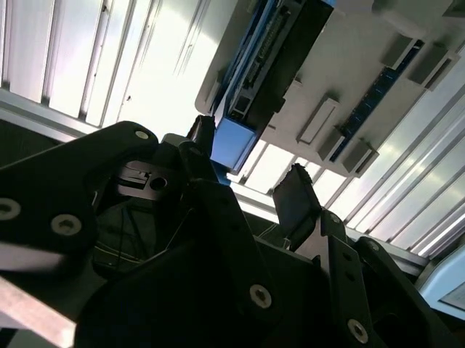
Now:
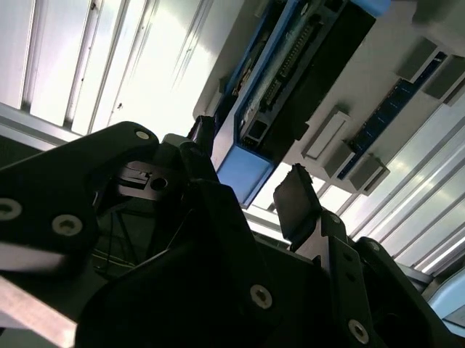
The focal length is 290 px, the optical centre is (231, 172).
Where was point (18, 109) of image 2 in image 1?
[39, 102]
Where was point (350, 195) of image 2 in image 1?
[344, 179]
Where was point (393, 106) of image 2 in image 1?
[378, 92]
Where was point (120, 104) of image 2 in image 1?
[129, 97]
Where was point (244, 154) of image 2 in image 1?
[232, 125]
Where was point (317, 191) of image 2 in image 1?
[313, 177]
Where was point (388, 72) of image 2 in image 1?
[374, 61]
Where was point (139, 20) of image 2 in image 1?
[145, 19]
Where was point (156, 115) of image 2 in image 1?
[162, 106]
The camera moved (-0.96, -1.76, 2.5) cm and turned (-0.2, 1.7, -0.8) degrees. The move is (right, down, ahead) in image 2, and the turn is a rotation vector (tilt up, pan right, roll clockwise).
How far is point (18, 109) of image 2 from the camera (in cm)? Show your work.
Same point in image 1: (39, 102)
Lens distortion: small
Corrected for the turn = (39, 102) rotated by (0.2, -1.7, 0.8) degrees = (27, 97)
Disparity in y = 97 - 109 = -12 px
Pixels from centre = 97 - 172 = -75 px
Depth = (focal length * move down - pixels from centre * move ahead) / disparity = (290 * (-1.76) - (-75) * 2.5) / (-12) = (-510.4 - (-187.5)) / (-12) = -322.9 / (-12) = 26.9 cm
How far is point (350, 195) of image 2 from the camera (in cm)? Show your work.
Same point in image 1: (344, 179)
Lens distortion: small
Corrected for the turn = (344, 179) rotated by (0.2, -1.7, 0.8) degrees = (334, 179)
Disparity in x = 334 - 350 = -16 px
Pixels from centre = 334 - 231 = 103 px
Depth = (focal length * move right - pixels from centre * move ahead) / disparity = (290 * (-0.96) - 103 * 2.5) / (-16) = (-278.4 - 257.5) / (-16) = -535.9 / (-16) = 33.5 cm
